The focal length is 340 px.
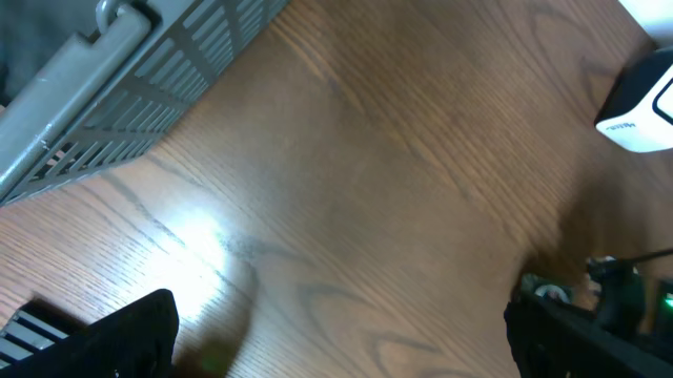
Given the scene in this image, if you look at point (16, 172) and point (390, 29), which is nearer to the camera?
point (16, 172)

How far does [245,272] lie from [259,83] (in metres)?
0.22

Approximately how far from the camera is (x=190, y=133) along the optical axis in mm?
378

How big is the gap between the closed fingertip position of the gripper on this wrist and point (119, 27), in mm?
140

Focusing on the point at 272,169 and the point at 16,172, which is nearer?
the point at 16,172

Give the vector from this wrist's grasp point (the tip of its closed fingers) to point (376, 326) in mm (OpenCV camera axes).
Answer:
(50, 144, 348)

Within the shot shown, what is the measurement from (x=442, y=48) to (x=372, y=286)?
31.2 cm

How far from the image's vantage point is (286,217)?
40.7cm

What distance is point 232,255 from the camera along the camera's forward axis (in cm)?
39.9

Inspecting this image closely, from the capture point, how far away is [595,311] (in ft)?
1.20

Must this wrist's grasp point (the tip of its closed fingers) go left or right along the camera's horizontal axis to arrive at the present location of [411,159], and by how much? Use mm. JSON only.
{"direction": "right", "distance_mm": 92}

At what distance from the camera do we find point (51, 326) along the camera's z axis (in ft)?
1.16

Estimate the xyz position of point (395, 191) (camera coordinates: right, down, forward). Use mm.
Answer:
(72, 3, 430)

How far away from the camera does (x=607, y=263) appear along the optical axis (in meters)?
0.37

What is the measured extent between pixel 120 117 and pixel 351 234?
28.6 cm

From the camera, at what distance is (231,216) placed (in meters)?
0.40

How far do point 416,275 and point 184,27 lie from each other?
383mm

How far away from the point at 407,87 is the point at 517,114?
16.1 centimetres

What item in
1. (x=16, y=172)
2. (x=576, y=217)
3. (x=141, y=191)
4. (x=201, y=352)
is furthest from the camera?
(x=576, y=217)

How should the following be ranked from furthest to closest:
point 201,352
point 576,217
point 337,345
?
point 576,217 > point 337,345 > point 201,352

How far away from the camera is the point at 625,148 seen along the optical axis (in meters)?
0.49

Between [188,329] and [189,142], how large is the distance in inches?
8.56

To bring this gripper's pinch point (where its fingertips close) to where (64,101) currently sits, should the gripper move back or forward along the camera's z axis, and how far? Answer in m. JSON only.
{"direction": "forward", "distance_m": 0.043}

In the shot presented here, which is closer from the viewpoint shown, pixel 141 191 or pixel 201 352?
pixel 141 191

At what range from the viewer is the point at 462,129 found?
440 millimetres

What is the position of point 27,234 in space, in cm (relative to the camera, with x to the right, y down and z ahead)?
(-32.8, 4.8, 35.6)

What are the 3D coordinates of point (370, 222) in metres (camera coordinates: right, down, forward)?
(0.040, 0.041, 0.428)
